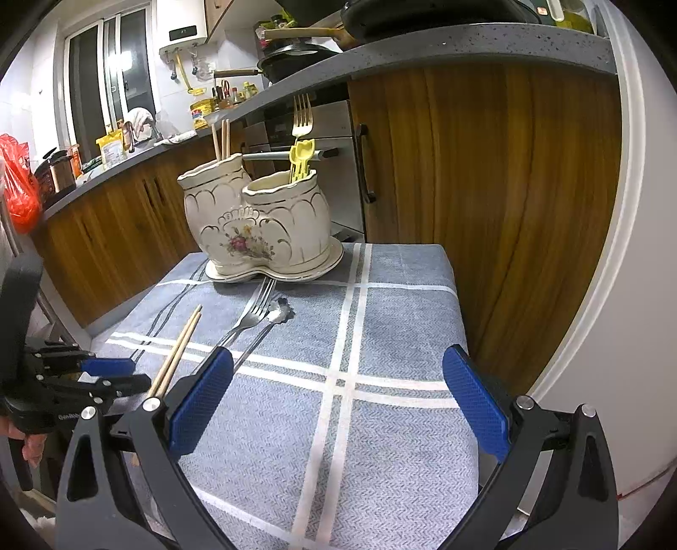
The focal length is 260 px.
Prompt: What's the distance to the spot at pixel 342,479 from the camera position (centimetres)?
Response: 12.4cm

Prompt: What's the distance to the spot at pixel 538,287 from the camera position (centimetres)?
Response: 27.6cm

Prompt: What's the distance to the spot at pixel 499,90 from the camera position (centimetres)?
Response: 19.8cm

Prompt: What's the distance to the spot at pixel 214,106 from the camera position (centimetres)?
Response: 127.9cm

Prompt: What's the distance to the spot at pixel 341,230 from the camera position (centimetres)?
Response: 62.7cm

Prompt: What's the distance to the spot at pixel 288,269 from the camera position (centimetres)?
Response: 27.7cm

